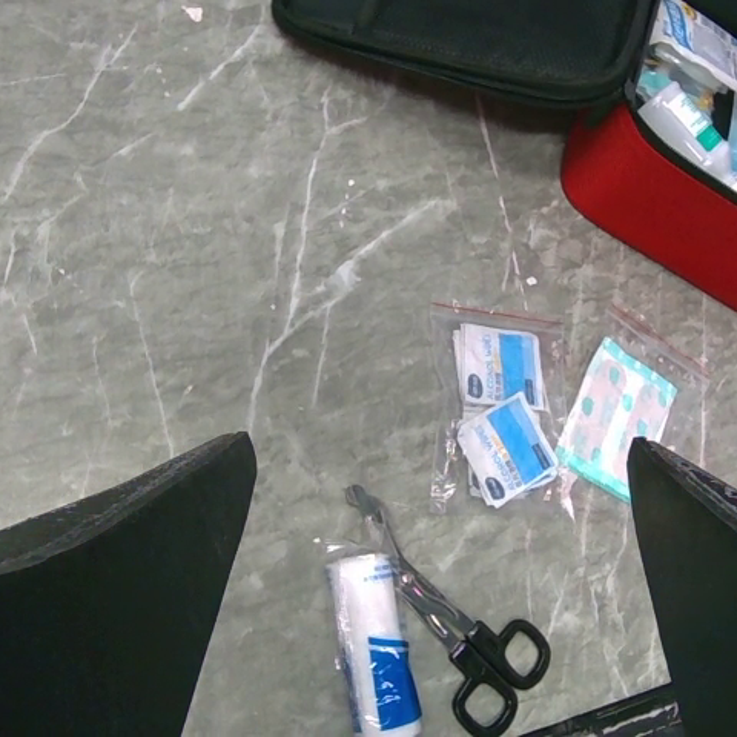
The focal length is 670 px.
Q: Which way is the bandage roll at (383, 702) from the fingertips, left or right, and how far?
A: 3.0 centimeters to the left, more or less.
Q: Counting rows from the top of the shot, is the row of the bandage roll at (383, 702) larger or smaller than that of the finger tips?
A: The row number is larger for the bandage roll at (383, 702).
